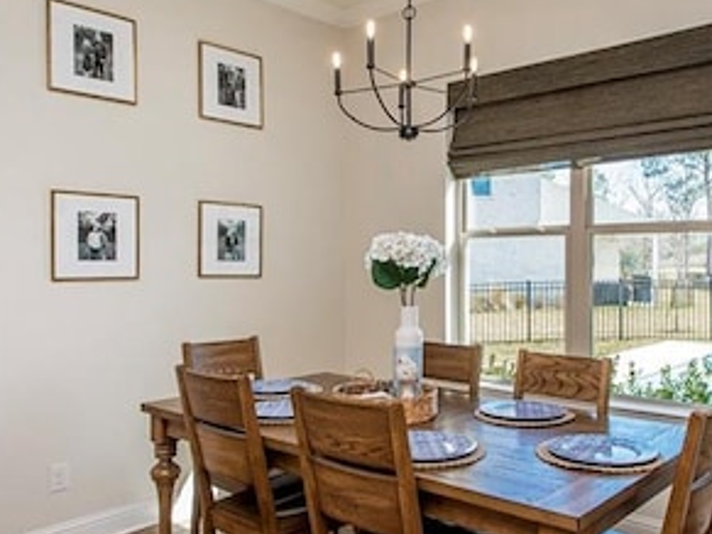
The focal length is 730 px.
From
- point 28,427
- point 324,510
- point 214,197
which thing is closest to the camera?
point 324,510

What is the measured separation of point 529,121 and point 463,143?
423 millimetres

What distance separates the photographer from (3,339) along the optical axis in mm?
3178

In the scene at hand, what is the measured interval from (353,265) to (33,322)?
1.91 m

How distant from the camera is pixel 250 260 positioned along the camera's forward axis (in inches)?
160

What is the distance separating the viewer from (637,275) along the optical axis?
335 centimetres

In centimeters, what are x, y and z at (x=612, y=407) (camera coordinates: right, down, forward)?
(120, 66, 332)

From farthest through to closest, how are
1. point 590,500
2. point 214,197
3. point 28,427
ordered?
1. point 214,197
2. point 28,427
3. point 590,500

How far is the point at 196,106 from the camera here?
3831 mm

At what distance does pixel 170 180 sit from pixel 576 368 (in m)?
2.17

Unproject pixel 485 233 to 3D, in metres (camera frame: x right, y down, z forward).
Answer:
(0.71, -0.18, 3.97)

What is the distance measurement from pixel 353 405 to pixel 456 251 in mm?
2335

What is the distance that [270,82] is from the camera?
418 cm

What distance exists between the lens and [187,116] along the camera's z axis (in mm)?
3793

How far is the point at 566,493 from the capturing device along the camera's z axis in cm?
173

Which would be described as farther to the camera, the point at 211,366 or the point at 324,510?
the point at 211,366

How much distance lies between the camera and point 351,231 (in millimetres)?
4524

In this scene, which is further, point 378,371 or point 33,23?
point 378,371

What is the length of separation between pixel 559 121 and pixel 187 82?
186 centimetres

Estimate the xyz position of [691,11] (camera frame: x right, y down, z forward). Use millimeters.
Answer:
(1430, -1085, 3076)

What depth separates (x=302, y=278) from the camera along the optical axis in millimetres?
4347

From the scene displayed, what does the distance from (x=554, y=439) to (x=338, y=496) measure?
69 cm
